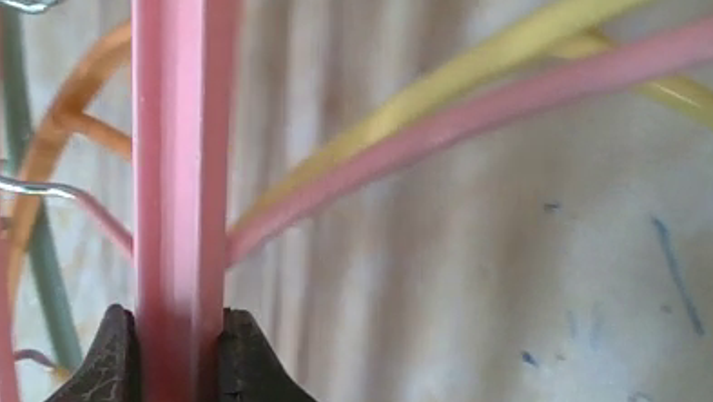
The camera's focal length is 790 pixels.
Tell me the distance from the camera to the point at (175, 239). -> 116 mm
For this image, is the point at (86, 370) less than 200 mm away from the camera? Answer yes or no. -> Yes
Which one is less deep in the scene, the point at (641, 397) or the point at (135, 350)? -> The point at (135, 350)
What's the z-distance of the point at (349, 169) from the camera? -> 164 mm
